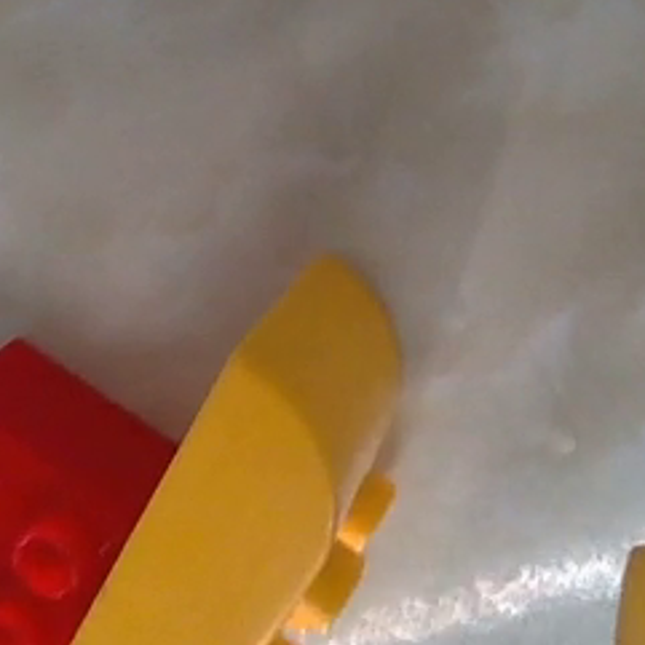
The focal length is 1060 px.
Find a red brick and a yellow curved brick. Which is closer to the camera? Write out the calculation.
Red brick: pixel (22, 525), depth ≈ 13.2 cm
Yellow curved brick: pixel (239, 536), depth ≈ 10.9 cm
Compare the depths: 10.9 < 13.2
Answer: yellow curved brick
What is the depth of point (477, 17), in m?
0.119
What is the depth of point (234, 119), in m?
0.132
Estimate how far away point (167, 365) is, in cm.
14.5
